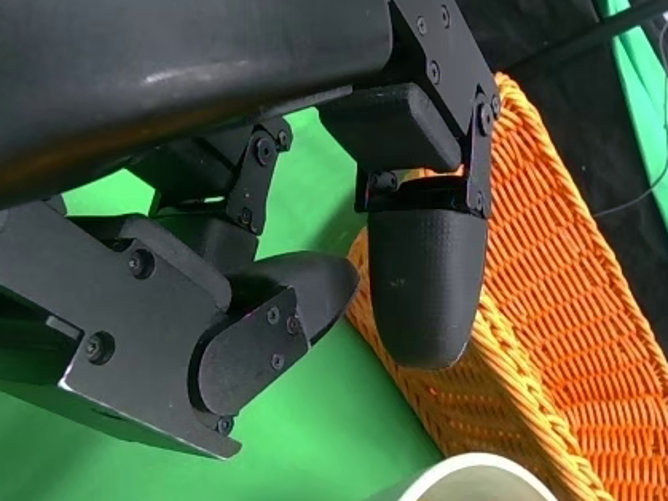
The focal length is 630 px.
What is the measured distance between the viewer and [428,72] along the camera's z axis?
4.42 inches

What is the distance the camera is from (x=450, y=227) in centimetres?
12.4

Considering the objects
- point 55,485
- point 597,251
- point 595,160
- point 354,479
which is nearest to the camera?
point 55,485

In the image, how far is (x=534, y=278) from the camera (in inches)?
16.37

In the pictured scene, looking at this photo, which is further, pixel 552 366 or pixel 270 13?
pixel 552 366

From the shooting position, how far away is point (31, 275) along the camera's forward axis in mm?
77

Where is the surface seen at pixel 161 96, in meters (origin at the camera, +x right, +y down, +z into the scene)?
(-0.017, -0.015, 0.063)

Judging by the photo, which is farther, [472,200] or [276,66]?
[472,200]

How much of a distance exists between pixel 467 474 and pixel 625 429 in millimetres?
272

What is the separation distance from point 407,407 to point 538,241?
153 millimetres

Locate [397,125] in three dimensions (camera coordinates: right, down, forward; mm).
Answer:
(12, -24, 117)

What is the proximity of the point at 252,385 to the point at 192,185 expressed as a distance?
4.6 cm

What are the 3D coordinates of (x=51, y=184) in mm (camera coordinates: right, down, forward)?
(-27, -6, 62)

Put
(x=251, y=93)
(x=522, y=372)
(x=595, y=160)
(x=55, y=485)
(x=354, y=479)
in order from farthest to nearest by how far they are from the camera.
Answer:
(x=595, y=160) > (x=354, y=479) > (x=522, y=372) > (x=55, y=485) > (x=251, y=93)

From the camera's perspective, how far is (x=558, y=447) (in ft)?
0.836

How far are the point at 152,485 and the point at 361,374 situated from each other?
0.122m

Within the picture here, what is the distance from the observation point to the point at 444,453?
33.1cm

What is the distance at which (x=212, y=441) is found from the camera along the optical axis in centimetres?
10.0

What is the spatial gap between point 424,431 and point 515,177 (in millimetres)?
170

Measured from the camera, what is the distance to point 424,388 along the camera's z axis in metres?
0.310

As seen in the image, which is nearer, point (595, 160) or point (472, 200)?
point (472, 200)

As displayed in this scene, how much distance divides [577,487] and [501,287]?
0.576 ft

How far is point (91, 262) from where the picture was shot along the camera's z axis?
0.083 m
